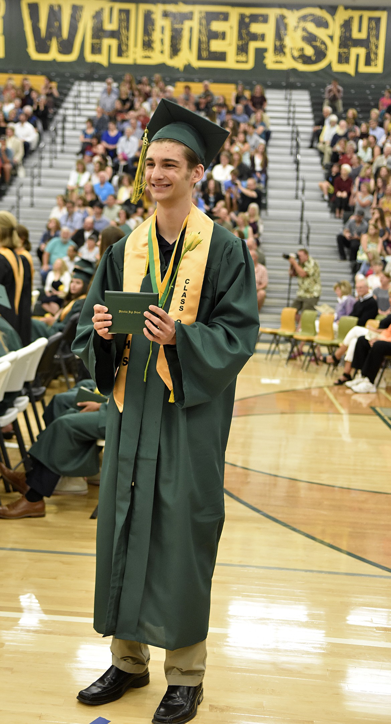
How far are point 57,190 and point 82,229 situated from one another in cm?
390

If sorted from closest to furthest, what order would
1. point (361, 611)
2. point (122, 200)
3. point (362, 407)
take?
point (361, 611) → point (362, 407) → point (122, 200)

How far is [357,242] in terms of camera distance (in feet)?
48.0

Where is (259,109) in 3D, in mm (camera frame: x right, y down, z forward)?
(1709, -6689, 19188)

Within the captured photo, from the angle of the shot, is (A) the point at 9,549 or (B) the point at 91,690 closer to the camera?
(B) the point at 91,690

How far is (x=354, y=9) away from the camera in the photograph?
71.4 feet

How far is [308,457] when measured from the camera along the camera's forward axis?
6109 millimetres

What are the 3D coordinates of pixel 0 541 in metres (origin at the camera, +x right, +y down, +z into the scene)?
(-1.08, 1.00, 4.02)

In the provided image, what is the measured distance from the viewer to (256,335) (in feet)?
7.89

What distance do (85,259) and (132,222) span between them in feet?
25.0

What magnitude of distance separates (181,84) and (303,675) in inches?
830

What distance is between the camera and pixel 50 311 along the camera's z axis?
28.9 ft

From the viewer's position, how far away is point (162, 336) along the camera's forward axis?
220cm

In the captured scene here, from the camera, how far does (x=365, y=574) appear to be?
3822 mm

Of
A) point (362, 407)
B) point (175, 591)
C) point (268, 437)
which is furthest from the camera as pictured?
point (362, 407)

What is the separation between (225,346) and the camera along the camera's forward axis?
7.53ft

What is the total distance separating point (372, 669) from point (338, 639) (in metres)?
0.26

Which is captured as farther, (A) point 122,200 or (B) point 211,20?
(B) point 211,20

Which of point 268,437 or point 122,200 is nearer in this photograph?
point 268,437

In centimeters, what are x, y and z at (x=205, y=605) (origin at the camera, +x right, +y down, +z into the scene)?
(3, 81, 242)

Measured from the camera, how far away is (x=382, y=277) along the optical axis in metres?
11.0

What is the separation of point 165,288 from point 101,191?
14.0 metres

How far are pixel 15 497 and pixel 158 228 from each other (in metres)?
2.83
